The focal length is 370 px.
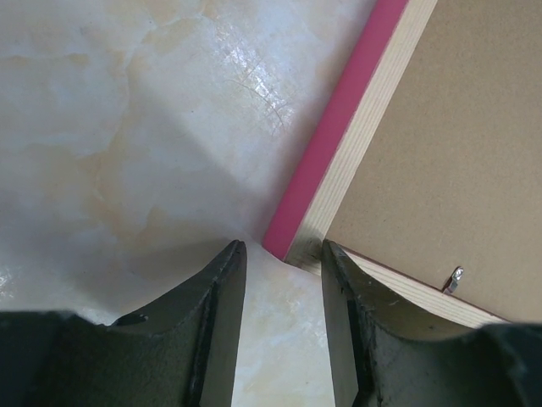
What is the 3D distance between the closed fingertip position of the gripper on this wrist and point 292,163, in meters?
0.04

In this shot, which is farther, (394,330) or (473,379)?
(394,330)

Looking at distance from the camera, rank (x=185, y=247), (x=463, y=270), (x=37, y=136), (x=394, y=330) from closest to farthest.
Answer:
1. (x=394, y=330)
2. (x=37, y=136)
3. (x=185, y=247)
4. (x=463, y=270)

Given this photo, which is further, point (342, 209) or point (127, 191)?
point (342, 209)

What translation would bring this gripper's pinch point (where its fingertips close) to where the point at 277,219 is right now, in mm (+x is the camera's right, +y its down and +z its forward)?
(-2, -13, 6)

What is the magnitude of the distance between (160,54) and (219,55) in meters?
0.02

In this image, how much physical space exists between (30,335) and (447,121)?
0.19 m

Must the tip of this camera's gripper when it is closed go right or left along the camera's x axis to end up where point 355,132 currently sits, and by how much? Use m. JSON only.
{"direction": "right", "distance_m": 0.029}

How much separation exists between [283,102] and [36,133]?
8.6 centimetres

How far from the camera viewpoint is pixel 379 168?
0.17 metres

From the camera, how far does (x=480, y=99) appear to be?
18.9 centimetres

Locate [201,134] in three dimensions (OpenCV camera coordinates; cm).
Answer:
(-2.5, -2.5, 13.5)

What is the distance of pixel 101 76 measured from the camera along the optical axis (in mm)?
115

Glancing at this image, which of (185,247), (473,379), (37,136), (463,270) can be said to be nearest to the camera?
(473,379)

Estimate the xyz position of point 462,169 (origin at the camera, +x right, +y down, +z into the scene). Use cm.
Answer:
(10.5, -1.9, 19.6)

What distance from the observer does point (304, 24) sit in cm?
14.3

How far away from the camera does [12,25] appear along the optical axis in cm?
10.2

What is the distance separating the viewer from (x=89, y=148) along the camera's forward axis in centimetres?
11.9

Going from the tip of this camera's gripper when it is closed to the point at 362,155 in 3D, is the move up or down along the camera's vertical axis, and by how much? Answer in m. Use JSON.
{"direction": "up", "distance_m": 0.039}

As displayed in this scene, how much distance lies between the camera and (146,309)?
82mm

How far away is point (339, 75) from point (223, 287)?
106 millimetres

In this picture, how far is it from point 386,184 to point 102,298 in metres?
0.13

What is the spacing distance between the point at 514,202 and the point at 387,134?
0.13 m

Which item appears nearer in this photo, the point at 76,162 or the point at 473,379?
the point at 473,379

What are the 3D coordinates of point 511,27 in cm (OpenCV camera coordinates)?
(12.8, -9.3, 18.7)

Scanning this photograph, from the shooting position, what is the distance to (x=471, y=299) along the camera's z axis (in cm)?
23.2

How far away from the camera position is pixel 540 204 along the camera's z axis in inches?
9.67
